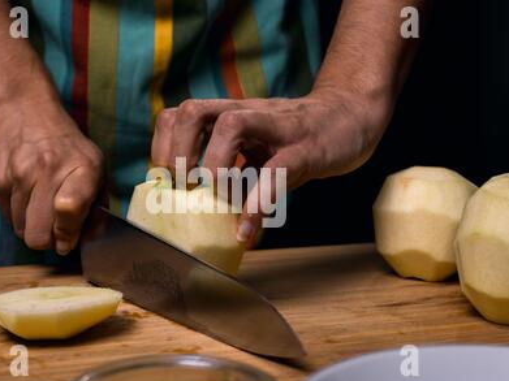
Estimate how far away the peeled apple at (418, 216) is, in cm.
60.6
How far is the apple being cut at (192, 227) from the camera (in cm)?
56.5
